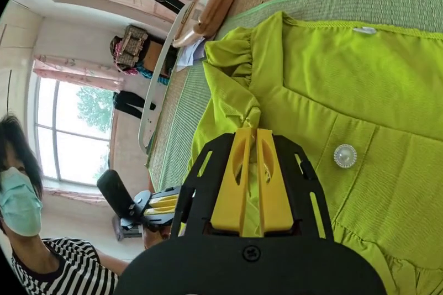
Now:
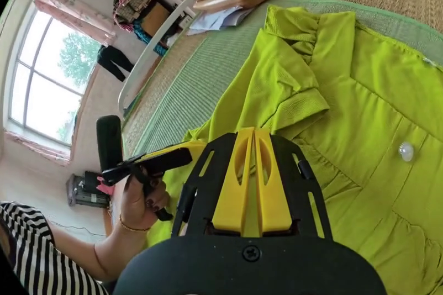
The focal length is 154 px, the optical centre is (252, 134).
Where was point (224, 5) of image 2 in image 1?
[192, 40]
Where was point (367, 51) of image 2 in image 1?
[298, 48]
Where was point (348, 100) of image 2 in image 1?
[281, 112]
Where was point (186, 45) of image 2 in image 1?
[177, 81]
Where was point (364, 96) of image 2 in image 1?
[296, 103]
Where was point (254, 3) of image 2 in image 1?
[213, 30]
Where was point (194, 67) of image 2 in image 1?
[184, 103]
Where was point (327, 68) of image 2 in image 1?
[262, 84]
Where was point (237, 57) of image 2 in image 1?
[208, 88]
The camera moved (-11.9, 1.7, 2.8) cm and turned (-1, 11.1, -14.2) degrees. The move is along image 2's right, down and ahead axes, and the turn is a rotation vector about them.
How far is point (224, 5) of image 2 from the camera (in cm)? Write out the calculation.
In image 1: (192, 40)
Lens distortion: too large to triangulate
Depth by eye ≈ 38.3 cm
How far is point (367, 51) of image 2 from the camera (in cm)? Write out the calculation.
In image 1: (298, 48)
Lens distortion: too large to triangulate
Depth by eye ≈ 17.3 cm
